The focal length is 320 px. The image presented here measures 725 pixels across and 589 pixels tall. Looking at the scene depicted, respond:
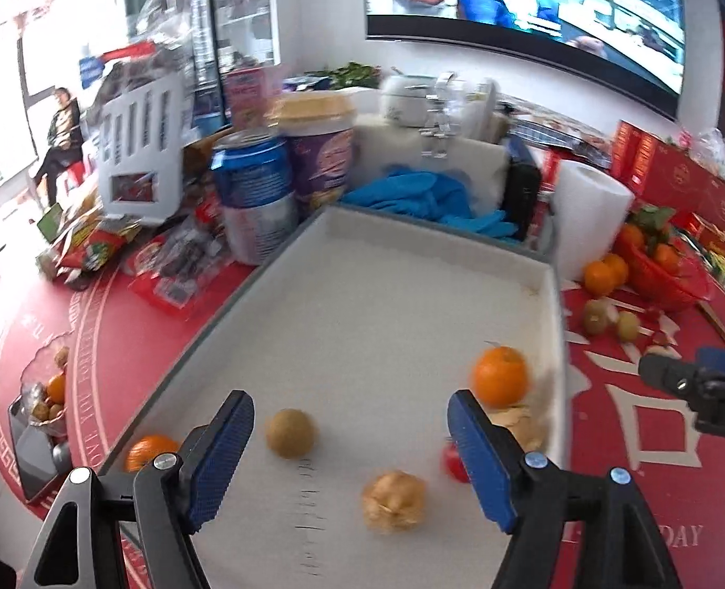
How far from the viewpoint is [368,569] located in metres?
0.11

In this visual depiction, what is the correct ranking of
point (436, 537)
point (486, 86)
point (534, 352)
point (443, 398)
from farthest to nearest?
point (486, 86) > point (534, 352) > point (443, 398) > point (436, 537)

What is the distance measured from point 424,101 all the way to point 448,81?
0.03 m

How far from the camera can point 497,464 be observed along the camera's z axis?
0.07 m

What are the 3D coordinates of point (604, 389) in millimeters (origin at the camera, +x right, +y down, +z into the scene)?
(177, 66, 178)

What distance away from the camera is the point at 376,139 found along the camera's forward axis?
0.932 ft

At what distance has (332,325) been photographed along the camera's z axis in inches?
8.62

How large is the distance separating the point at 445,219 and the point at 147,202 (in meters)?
0.27

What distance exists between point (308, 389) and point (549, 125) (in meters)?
1.61

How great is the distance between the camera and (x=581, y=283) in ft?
0.87

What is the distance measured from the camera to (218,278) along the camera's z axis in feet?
0.85

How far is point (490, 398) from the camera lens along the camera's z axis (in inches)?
6.43

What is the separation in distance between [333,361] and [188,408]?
0.311 feet

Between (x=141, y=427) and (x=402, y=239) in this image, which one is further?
(x=402, y=239)

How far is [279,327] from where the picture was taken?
0.710ft

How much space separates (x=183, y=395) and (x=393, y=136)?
0.893ft

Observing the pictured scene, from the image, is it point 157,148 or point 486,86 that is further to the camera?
point 486,86

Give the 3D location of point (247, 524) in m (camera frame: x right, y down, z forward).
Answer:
(-0.055, 0.111, 0.120)

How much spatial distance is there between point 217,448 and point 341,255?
216mm

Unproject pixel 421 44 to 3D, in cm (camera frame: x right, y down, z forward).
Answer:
(33.9, -139.7, 138.2)

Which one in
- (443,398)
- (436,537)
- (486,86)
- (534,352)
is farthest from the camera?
(486,86)

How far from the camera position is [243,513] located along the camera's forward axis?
0.12 metres

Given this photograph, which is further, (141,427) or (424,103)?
(424,103)
